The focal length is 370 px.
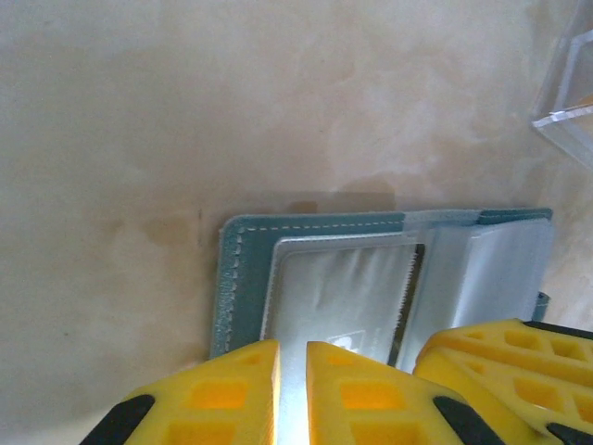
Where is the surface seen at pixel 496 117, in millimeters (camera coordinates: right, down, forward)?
(75, -40, 132)

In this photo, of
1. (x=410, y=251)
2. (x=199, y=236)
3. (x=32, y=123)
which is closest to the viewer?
(x=32, y=123)

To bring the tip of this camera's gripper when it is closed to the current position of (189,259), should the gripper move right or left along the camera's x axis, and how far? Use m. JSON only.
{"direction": "left", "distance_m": 0.024}

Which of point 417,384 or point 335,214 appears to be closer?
point 417,384

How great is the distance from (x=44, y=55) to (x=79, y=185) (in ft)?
0.075

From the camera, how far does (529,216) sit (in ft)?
0.533

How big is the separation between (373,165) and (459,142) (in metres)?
0.040

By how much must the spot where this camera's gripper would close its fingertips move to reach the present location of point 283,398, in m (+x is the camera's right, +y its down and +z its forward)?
(-0.003, 0.015, 0.010)

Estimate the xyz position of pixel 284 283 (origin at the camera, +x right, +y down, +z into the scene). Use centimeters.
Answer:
(-0.1, 1.5, 9.2)

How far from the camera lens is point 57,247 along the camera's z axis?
0.231 ft

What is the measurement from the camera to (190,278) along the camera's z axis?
0.286ft

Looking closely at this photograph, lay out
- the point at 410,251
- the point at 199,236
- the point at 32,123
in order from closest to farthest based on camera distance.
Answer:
the point at 32,123 → the point at 199,236 → the point at 410,251

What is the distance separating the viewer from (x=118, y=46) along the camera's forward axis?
0.216 ft

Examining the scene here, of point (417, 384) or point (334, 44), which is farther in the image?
point (334, 44)

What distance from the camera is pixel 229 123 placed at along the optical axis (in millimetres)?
81

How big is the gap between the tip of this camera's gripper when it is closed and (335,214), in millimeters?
39

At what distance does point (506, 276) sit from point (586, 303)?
16.6cm

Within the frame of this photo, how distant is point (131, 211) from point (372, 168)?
67 mm

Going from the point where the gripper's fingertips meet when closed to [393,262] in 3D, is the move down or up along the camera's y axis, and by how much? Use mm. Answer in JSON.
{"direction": "up", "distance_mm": 23}

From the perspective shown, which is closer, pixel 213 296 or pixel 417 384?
pixel 417 384

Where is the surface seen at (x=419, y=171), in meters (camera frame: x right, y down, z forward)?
(0.042, -0.017, 0.119)

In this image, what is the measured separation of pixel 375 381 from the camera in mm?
70

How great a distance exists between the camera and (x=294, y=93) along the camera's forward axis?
87 millimetres

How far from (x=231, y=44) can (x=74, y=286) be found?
0.195ft

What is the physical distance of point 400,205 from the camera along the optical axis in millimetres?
119

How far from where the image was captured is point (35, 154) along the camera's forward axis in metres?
0.064
